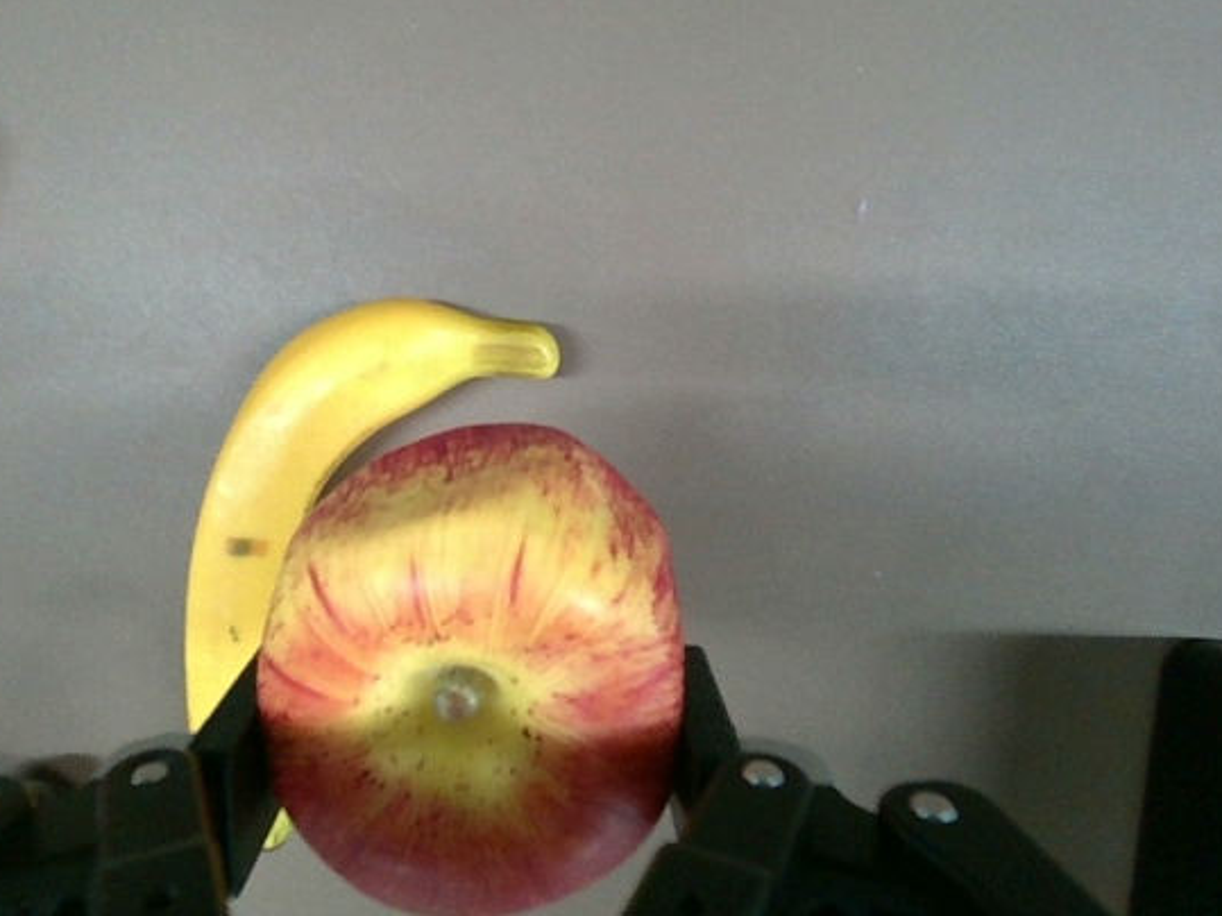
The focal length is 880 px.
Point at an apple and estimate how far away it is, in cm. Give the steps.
Pixel: (470, 672)
Edge pixels: (259, 669), (681, 669)
Size in pixels = 681 − 259 = 422 px
Real size ≈ 6.1 cm
Distance from the camera = focal length × real size ÷ size in pixels = 880 × 6.1 ÷ 422 = 12.7 cm
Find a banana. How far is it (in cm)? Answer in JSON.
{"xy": [375, 361], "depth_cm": 26.0}
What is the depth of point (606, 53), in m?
0.286
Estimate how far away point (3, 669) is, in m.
0.303
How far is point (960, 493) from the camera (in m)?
0.295
